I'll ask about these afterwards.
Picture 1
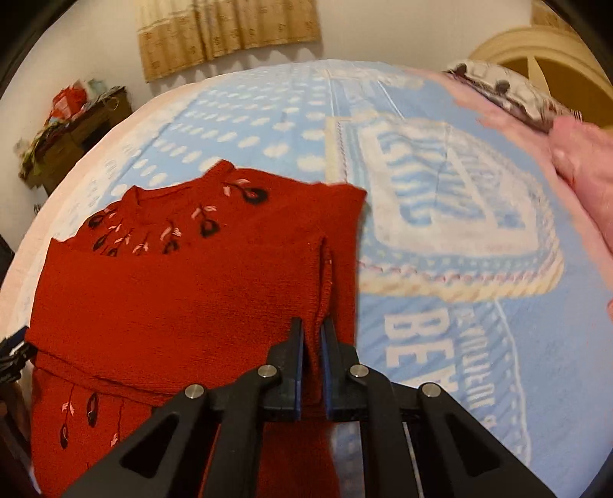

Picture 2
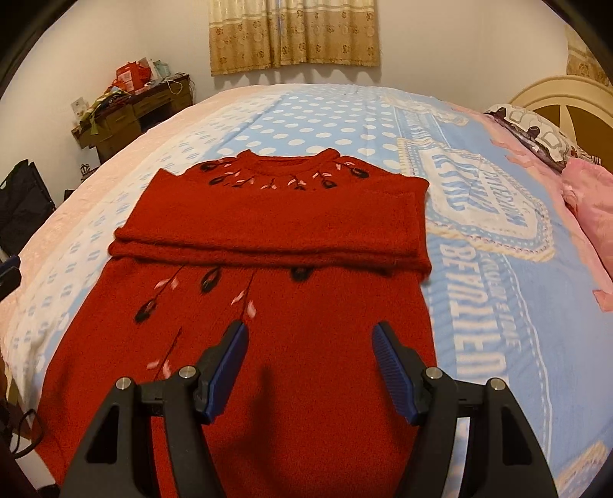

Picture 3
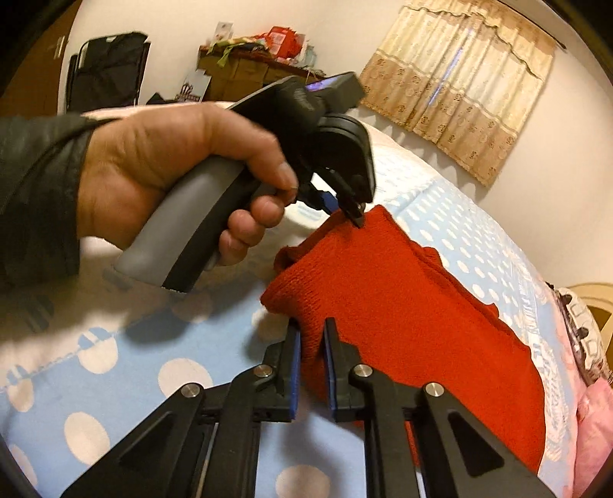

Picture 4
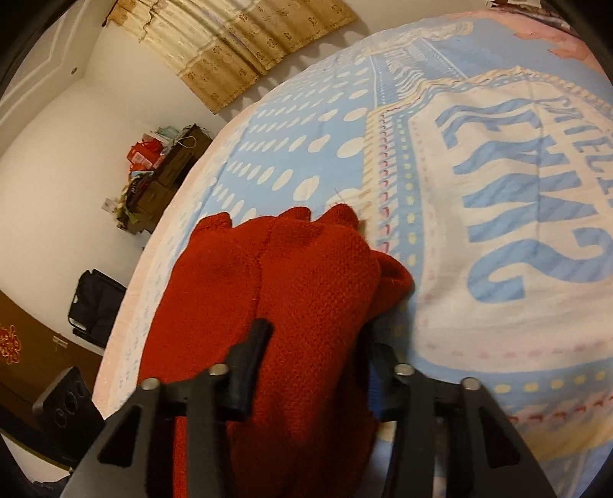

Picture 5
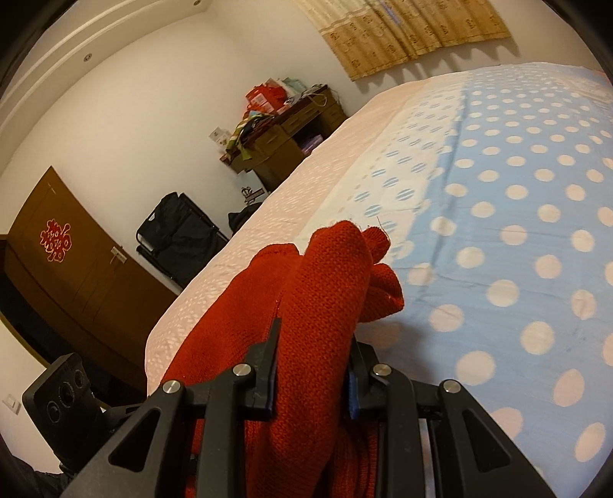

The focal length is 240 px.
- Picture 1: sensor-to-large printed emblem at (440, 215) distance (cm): 18.4
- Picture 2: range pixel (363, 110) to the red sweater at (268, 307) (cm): 63.2
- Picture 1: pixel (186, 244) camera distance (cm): 18.4
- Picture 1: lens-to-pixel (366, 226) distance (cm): 18.4
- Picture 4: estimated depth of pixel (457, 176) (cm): 11.8
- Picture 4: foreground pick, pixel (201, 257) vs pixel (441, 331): pixel (441, 331)
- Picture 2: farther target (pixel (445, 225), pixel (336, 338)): pixel (445, 225)
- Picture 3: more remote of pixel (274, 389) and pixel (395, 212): pixel (395, 212)
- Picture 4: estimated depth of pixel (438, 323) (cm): 9.3
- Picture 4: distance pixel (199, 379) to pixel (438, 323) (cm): 10.2
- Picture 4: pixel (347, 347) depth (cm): 8.5
